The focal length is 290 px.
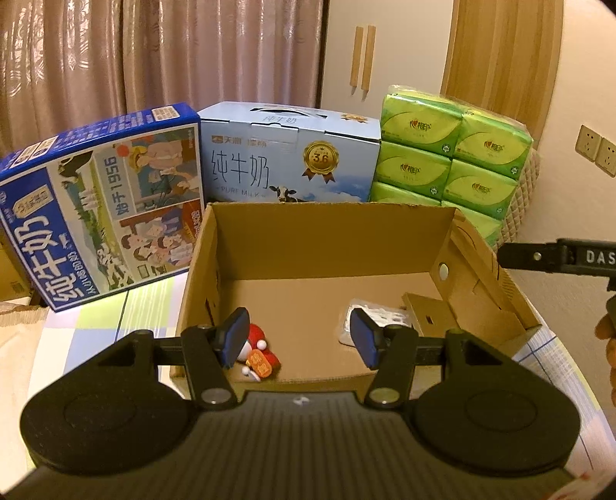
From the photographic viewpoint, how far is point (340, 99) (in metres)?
0.983

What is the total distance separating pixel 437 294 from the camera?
0.398m

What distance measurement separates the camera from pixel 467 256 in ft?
1.076

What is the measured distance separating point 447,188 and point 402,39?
1.462 feet

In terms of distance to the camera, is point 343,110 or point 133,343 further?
point 343,110

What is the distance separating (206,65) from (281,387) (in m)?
1.252

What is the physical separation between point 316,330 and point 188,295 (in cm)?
18.2

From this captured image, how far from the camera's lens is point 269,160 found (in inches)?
14.54

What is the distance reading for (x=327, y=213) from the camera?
13.29 inches

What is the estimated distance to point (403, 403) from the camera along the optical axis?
57 mm

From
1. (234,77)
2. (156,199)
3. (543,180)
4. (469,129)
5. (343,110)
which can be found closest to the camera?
(156,199)

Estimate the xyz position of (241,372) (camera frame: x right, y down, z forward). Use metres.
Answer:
(-0.063, 0.139, 0.282)

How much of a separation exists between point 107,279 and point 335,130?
1.181ft

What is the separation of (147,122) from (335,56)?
37.80 inches

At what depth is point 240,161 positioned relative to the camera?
1.245 feet

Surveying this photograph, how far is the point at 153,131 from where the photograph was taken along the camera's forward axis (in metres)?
0.259

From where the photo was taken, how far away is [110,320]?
31.6 cm

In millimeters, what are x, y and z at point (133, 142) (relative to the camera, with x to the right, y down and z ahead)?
(-177, -107, 252)

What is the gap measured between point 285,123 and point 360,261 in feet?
0.696

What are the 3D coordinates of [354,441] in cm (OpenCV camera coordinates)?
(1.1, 3.9, 4.6)

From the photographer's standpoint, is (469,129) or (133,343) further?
(469,129)

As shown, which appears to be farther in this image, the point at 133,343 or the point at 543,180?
the point at 543,180

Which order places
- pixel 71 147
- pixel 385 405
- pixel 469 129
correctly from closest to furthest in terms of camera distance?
pixel 385 405 < pixel 71 147 < pixel 469 129
